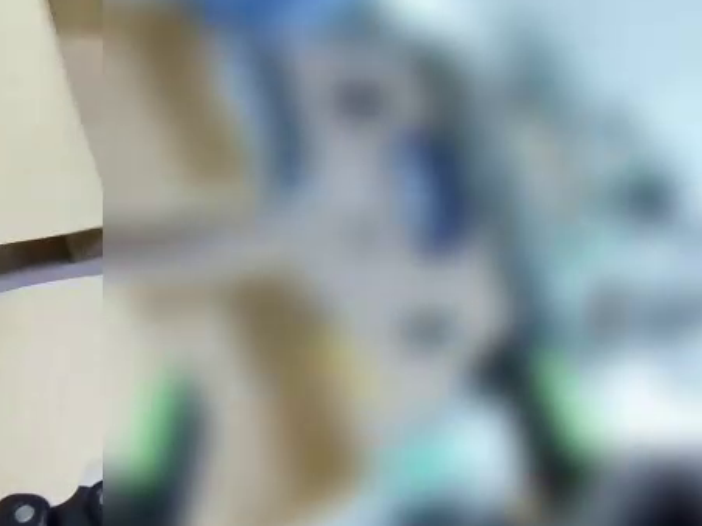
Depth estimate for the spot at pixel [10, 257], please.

39.6 centimeters

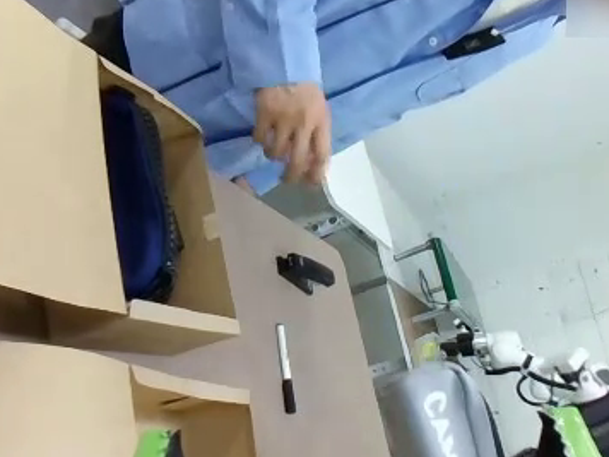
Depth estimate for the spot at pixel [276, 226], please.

104.6 centimeters

